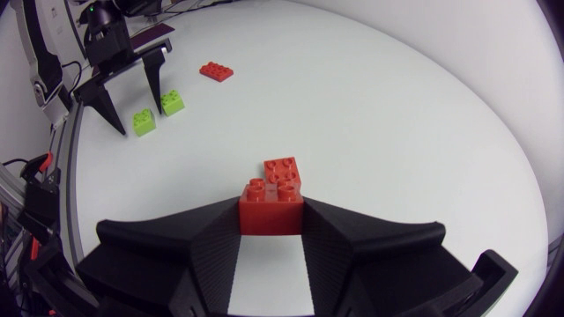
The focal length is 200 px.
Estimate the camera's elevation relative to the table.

18.6 cm

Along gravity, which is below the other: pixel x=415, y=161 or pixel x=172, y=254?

Pixel x=415, y=161

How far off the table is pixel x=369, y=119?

0.0 cm

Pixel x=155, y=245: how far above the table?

14.4 cm

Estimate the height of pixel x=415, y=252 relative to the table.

13.9 cm

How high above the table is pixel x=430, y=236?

14.2 cm

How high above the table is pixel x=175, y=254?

14.3 cm

